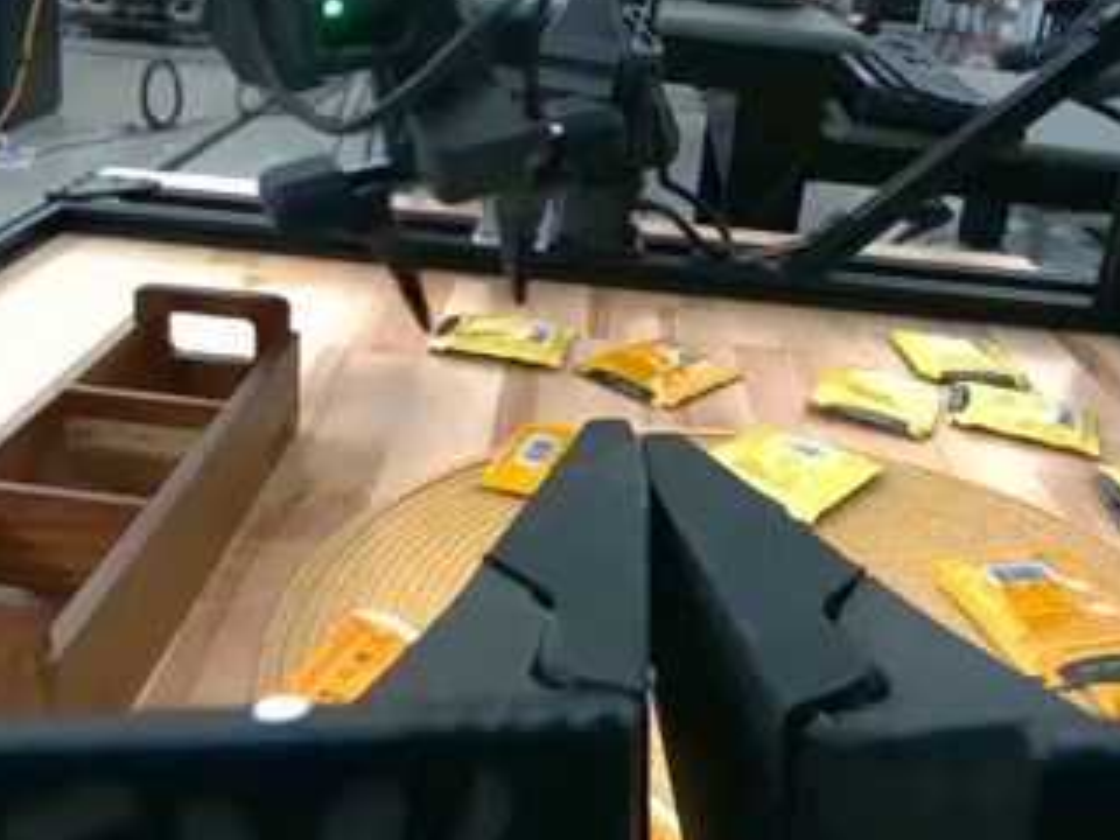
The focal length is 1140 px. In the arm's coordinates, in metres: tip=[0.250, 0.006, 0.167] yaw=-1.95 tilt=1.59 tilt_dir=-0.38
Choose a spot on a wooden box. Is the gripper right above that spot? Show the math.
Wooden box: at (5, 603)
Spot straight below the gripper: below the image
Gap right in the image ≈ -0.143 m
Gap up in the image ≈ 0.156 m
Image right, in the arm's axes = (cos(yaw), sin(yaw)) = (cos(-1.95), sin(-1.95)) = (-0.370, -0.929)
Image up, in the arm's axes = (-sin(yaw), cos(yaw)) = (0.929, -0.370)
Move = gap right × image right + gap up × image up = -0.143 × (-0.370, -0.929) + 0.156 × (0.929, -0.370) = (0.198, 0.075) m
Goal = tip + move = (0.250, 0.006) + (0.198, 0.075) = (0.448, 0.081) m
Distance to move = √(0.198² + 0.075²) = 0.212 m
Lined up (within 0.02 m)? 0.212 ≥ 0.02, so no
